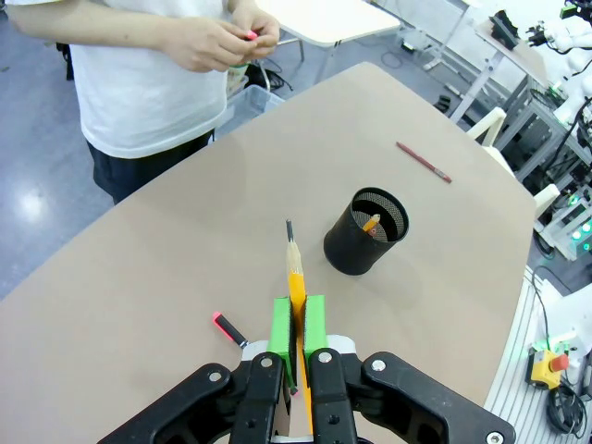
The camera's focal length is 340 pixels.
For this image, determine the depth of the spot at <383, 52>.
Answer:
around 292.8 centimetres
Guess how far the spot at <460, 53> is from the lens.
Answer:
around 335.7 centimetres
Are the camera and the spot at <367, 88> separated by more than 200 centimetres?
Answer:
no
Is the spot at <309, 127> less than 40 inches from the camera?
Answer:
yes
